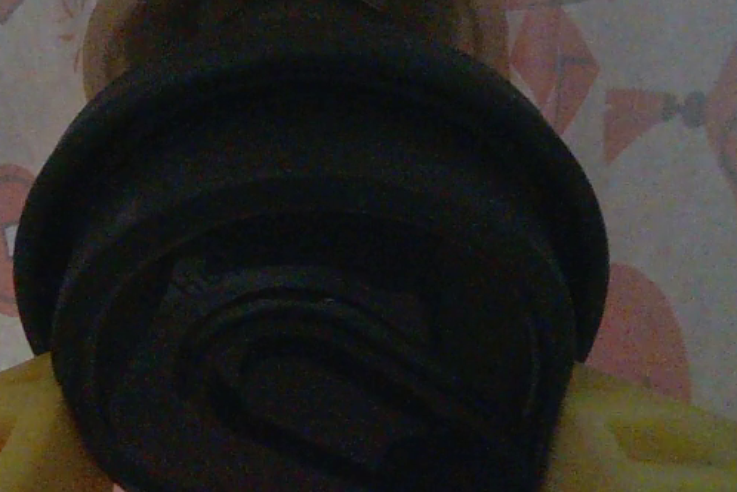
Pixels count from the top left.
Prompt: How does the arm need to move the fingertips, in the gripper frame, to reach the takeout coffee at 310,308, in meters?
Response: 0.001 to the left; 0.028 up; 0.016 back

